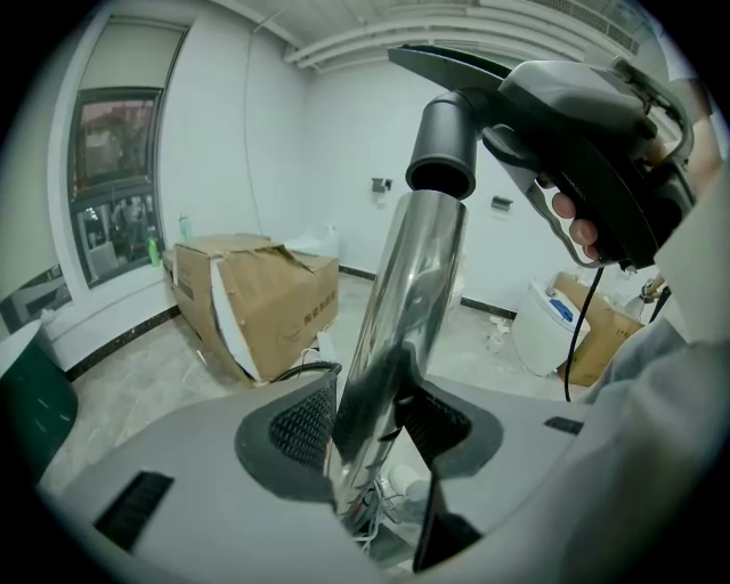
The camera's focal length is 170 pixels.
Operator: Find the torn cardboard box. Give the pixel, then the depth in millimetres.
Robot: (257,297), 571 mm
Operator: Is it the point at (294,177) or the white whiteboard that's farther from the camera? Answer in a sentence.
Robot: I can't answer that: there isn't a white whiteboard in the photo.
